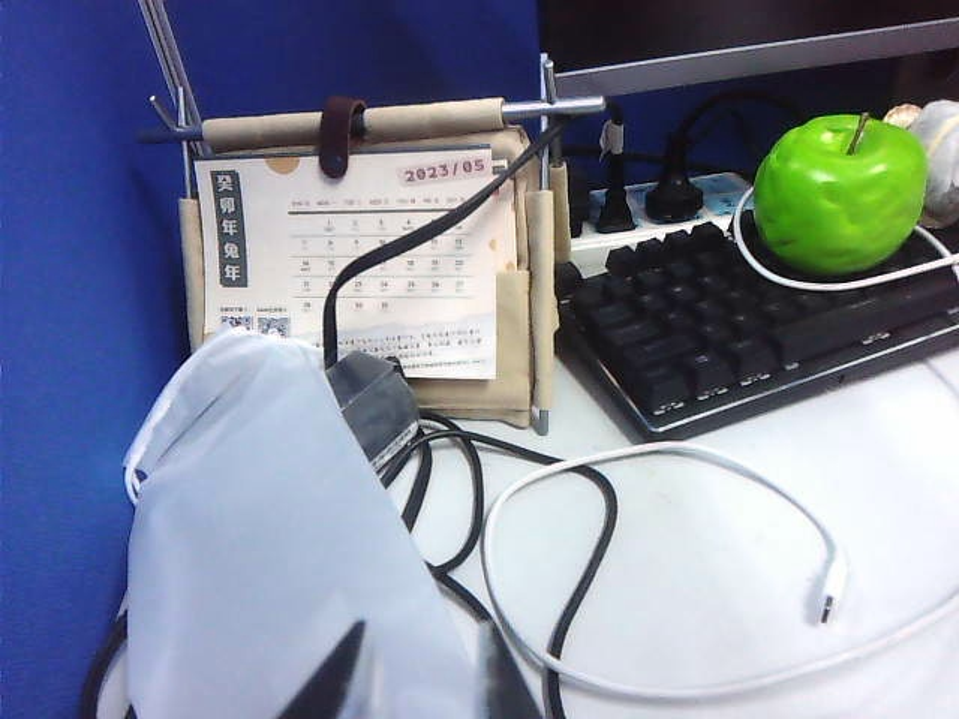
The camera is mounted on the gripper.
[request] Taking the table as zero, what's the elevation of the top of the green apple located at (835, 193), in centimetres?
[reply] It reaches 11.2 centimeters.
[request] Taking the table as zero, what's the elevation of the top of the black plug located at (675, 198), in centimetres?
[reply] Its top is 7.9 centimeters up.
